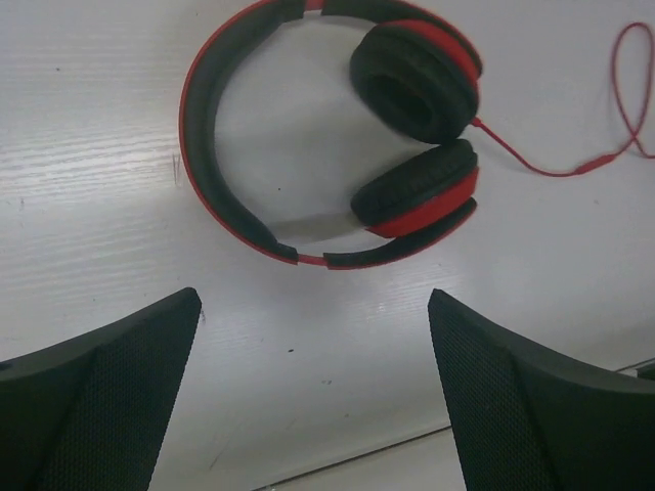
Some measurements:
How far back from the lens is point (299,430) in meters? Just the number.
0.34
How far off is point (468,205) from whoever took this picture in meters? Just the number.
0.25
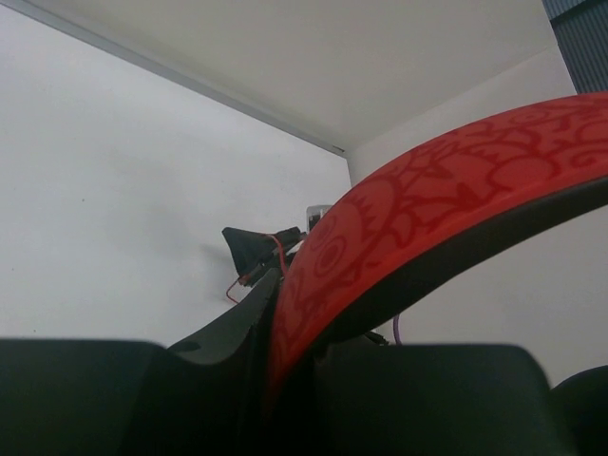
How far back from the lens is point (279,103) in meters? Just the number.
0.85
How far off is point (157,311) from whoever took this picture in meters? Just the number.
0.55
